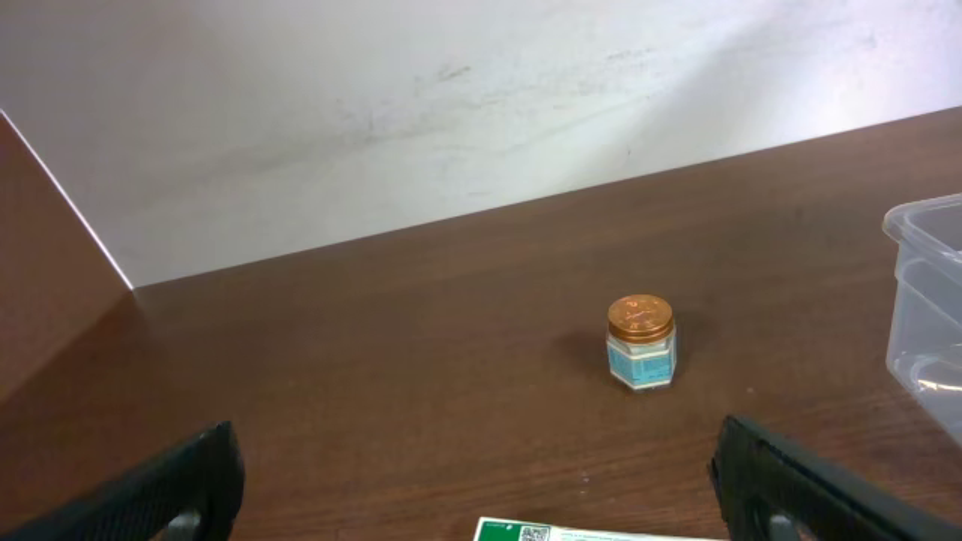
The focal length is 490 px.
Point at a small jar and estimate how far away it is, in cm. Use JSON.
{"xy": [642, 352], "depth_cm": 30.0}
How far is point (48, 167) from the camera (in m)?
0.598
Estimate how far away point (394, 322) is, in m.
0.458
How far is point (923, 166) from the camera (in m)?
0.478
